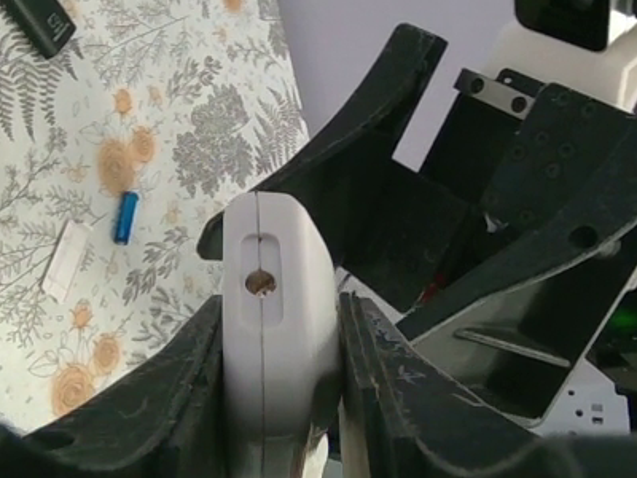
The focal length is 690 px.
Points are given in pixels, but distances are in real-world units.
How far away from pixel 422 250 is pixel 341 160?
4.7 cm

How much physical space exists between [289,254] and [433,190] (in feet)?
0.501

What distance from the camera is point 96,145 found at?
510mm

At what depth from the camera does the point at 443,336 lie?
188 millimetres

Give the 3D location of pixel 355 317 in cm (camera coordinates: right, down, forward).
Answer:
(0.7, 1.4, 12.5)

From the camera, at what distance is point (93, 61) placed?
1.678ft

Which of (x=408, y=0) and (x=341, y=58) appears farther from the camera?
(x=341, y=58)

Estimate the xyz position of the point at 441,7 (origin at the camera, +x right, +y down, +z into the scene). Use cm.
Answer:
(14.1, -26.6, 78.1)

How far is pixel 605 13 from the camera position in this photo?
8.95 inches

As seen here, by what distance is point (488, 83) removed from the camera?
261mm

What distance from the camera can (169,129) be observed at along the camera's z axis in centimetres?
59.7

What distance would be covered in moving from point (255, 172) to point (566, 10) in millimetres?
518

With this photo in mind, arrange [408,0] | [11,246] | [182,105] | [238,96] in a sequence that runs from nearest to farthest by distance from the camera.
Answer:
1. [11,246]
2. [182,105]
3. [238,96]
4. [408,0]

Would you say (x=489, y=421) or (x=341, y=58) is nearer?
(x=489, y=421)

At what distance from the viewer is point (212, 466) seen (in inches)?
3.72

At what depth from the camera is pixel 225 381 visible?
0.349ft

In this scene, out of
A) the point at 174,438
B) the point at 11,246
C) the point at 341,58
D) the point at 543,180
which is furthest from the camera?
the point at 341,58

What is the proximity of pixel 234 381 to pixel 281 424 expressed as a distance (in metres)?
0.011

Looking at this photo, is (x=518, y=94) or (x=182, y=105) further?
(x=182, y=105)

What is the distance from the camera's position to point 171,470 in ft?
0.216

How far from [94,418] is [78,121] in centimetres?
45.3

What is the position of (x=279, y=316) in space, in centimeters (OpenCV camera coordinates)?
(-0.6, 1.3, 11.2)

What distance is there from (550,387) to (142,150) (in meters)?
0.423
